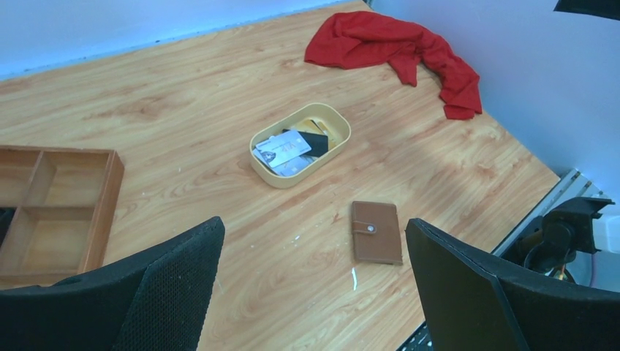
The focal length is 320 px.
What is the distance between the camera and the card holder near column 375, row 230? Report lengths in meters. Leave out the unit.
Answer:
0.509
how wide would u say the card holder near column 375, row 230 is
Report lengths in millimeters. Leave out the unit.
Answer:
80
